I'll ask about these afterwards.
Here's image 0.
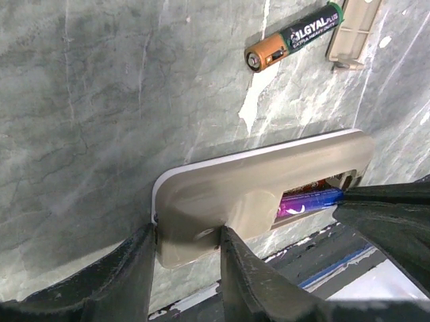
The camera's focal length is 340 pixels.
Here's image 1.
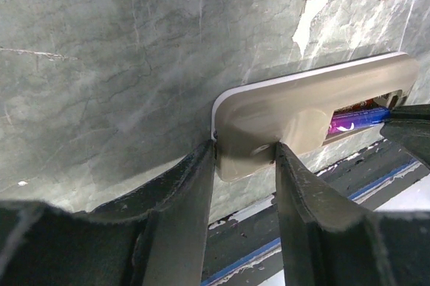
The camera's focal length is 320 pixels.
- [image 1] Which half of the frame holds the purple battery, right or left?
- Right.
